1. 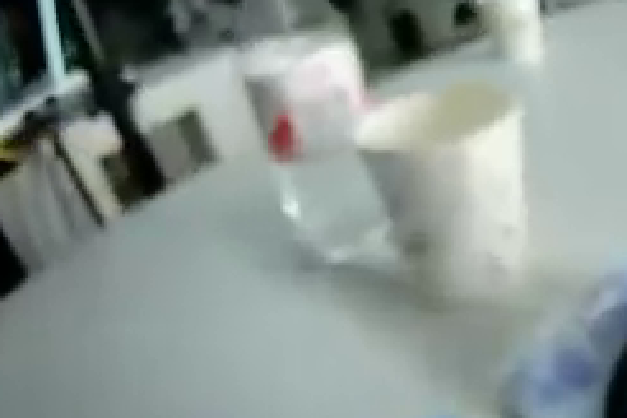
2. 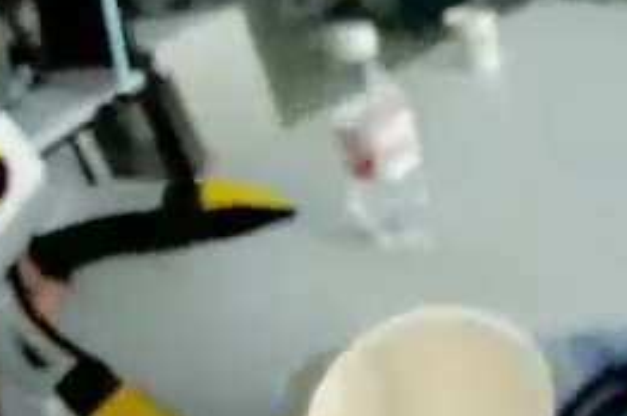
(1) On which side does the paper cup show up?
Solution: Right
